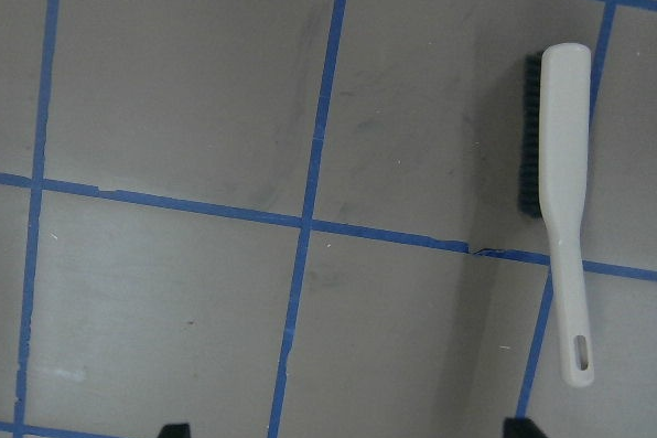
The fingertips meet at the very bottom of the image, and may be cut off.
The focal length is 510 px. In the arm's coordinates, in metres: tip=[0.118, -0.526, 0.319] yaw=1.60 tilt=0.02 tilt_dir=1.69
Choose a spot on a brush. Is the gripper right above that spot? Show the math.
Brush: pixel (558, 73)
Going straight down, the gripper lands at: (313, 278)
Gap right in the image: about 0.198 m
Gap up in the image: about 0.170 m
Image right, in the arm's axes = (cos(yaw), sin(yaw)) = (cos(1.60), sin(1.60)) = (-0.029, 1.000)
Image up, in the arm's axes = (-sin(yaw), cos(yaw)) = (-1.000, -0.029)
Move = gap right * image right + gap up * image up = 0.198 * (-0.029, 1.000) + 0.170 * (-1.000, -0.029) = (-0.176, 0.193) m
New position = tip + move = (0.118, -0.526) + (-0.176, 0.193) = (-0.058, -0.333) m
Distance to move = sqrt((-0.176)^2 + 0.193^2) = 0.261 m
Lined up (within 0.02 m)? 0.261 >= 0.02, so no
